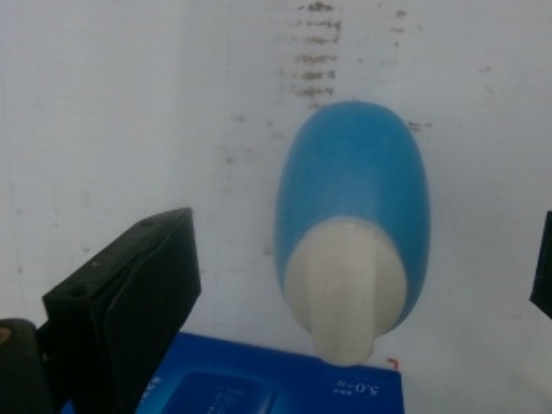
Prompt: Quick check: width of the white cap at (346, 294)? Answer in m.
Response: 0.032 meters

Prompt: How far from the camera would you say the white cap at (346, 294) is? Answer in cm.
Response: Around 9.5 centimeters.

